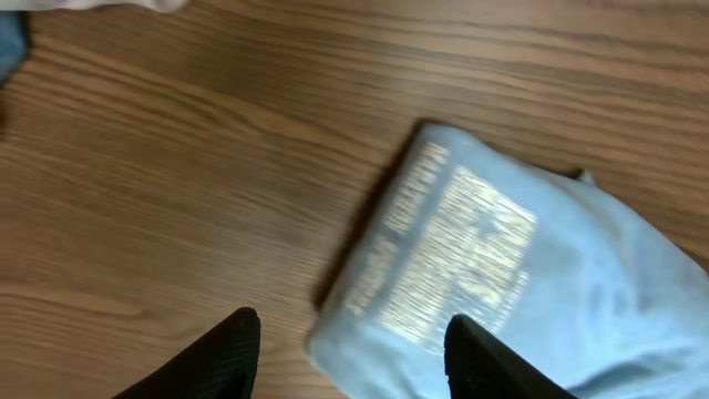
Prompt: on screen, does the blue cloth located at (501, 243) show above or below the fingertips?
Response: Above

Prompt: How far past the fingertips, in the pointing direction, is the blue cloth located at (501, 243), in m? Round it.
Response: 0.08m

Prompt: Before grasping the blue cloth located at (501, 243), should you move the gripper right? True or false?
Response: True

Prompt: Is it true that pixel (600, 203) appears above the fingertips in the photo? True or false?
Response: True

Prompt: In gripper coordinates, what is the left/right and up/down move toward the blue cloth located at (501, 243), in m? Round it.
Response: Right: 0.07m, then down: 0.03m

